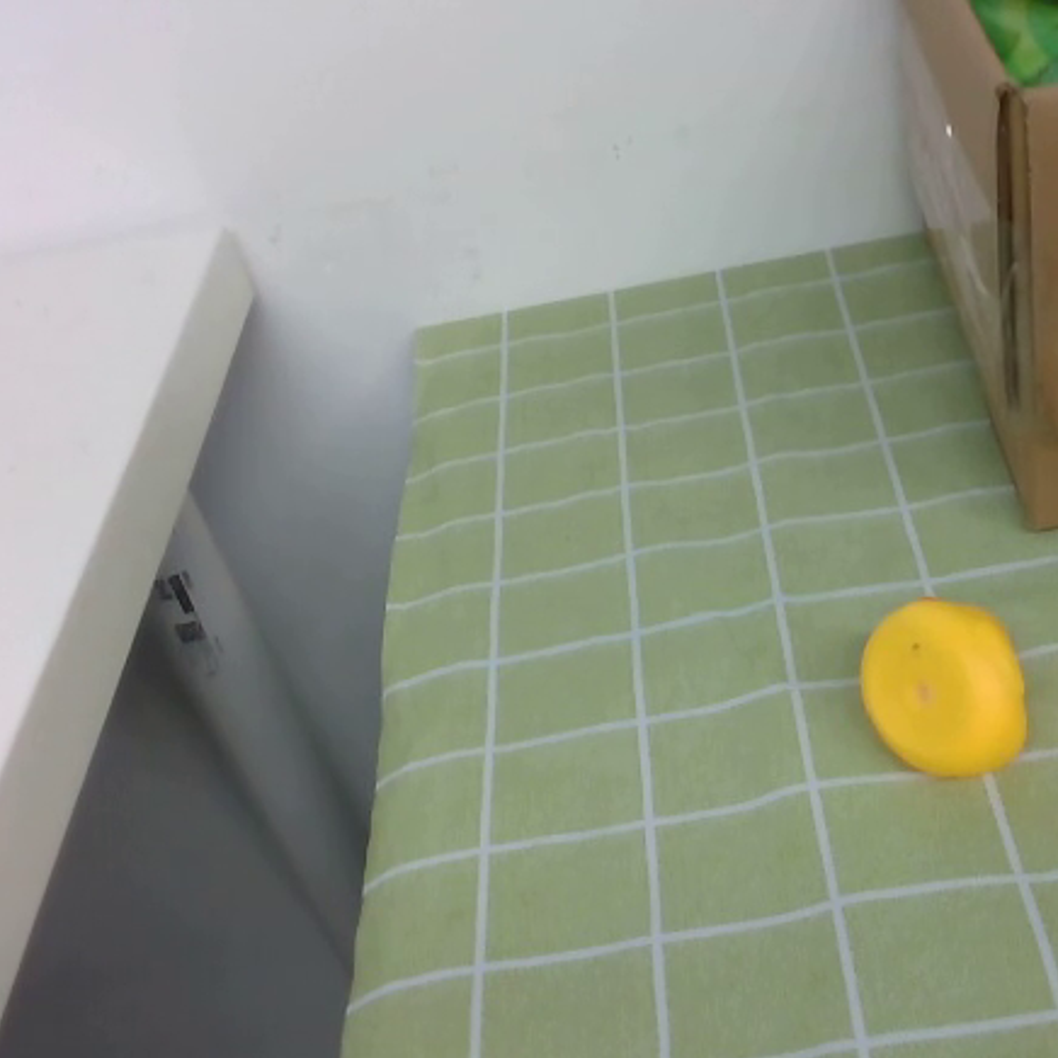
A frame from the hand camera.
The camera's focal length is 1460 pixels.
> Calculate the distance from the yellow duck at pixel (942, 687) to the white desk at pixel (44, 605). (in millimeters)
284 mm
> What would you say the width of the yellow duck is in millimeters?
48 mm
> ok so the yellow duck and the white desk, which one is further away from the camera in this shot
the white desk
